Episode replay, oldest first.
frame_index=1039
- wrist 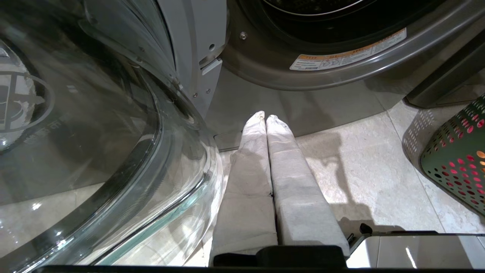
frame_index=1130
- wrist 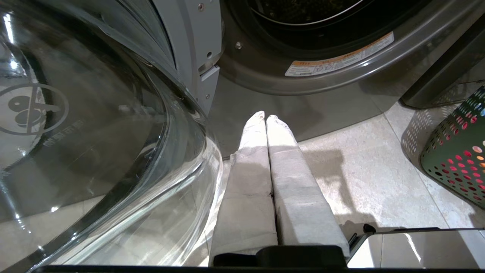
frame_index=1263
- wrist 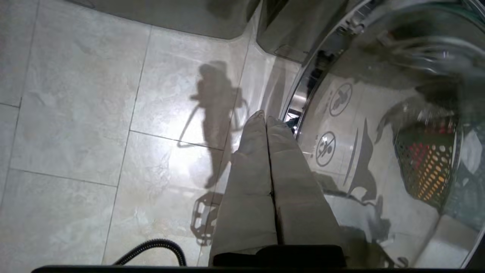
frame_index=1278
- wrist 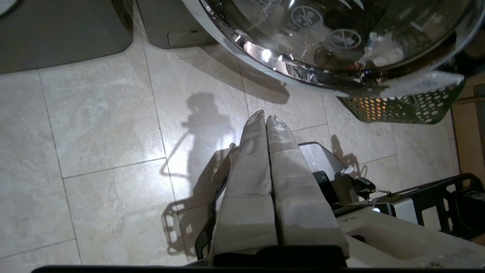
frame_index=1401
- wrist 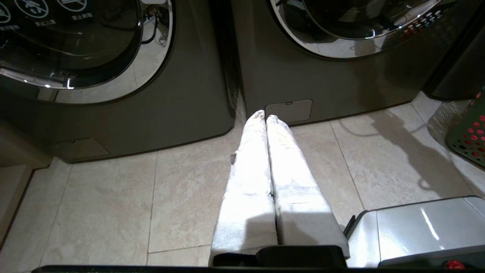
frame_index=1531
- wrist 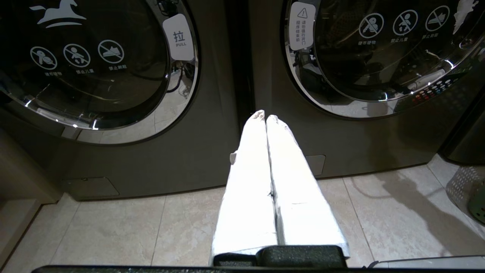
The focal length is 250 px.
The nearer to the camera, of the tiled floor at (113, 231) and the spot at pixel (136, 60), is the spot at pixel (136, 60).
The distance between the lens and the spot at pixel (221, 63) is 607 mm.
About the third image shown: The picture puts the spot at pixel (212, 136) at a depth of 900 mm.
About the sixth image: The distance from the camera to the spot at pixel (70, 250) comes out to 821 mm.
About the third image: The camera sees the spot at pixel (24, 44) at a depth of 796 mm.
